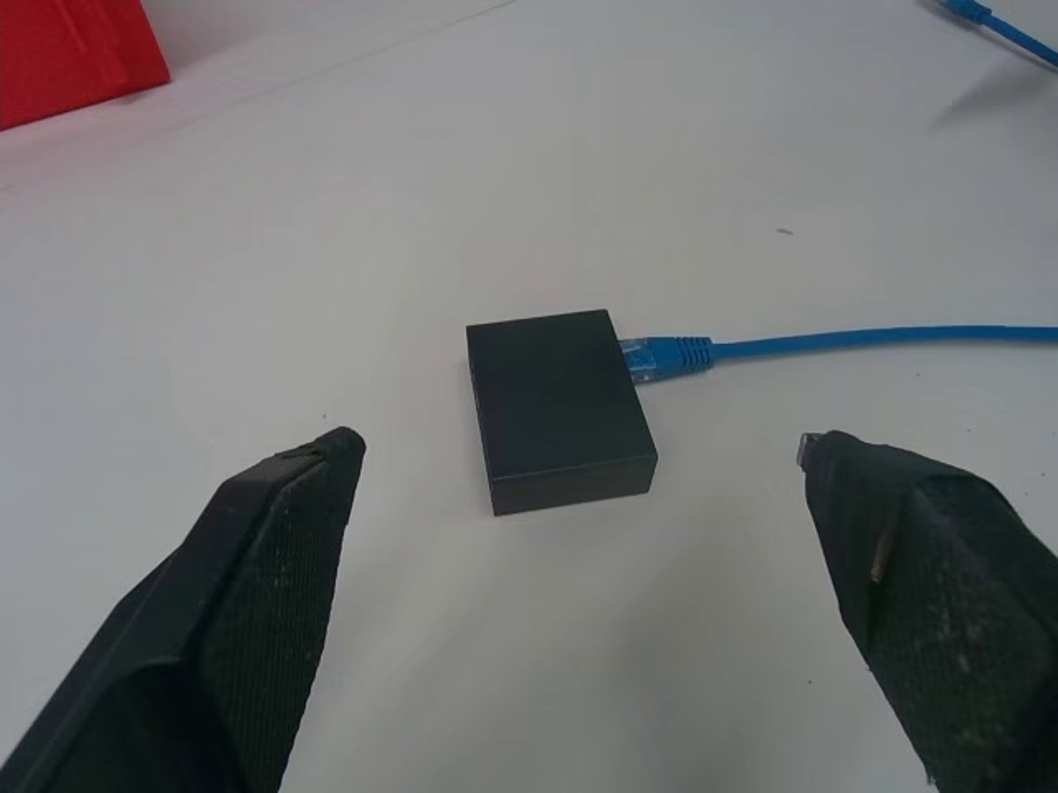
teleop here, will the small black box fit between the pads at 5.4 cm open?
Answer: Yes
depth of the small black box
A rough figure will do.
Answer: 17 cm
